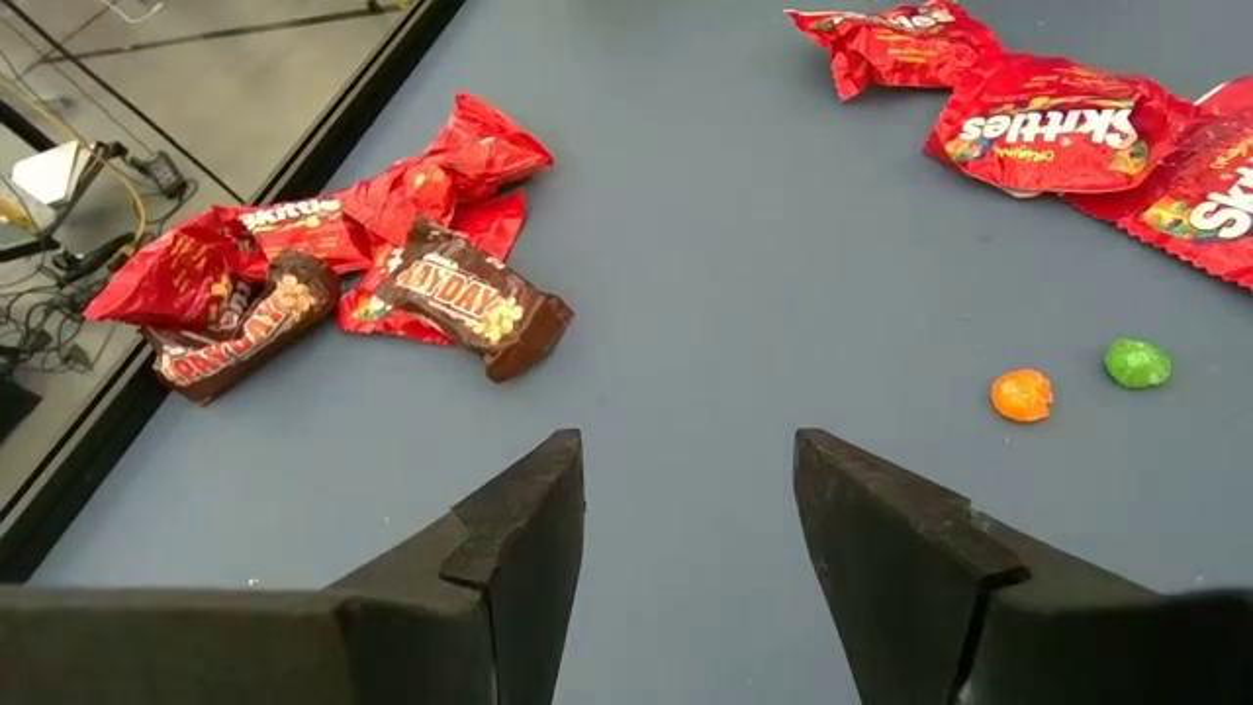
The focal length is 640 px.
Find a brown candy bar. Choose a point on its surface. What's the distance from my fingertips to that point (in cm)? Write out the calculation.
Where the fingertips would meet: pixel (690, 470), depth ≈ 11.0 cm
Brown candy bar: pixel (451, 282), depth ≈ 25.2 cm
Forward = object depth - fingertip depth = 25.2 - 11.0 = 14.2 cm
Right of the fingertips ≈ -8.2 cm
Down from the fingertips ≈ -4.9 cm
Distance = √(forward² + right² + down²) = √(14.2² + (-8.2)² + (-4.9)²) = 17.1 cm
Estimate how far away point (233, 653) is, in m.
0.035
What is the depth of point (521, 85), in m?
0.362
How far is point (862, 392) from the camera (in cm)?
19.7
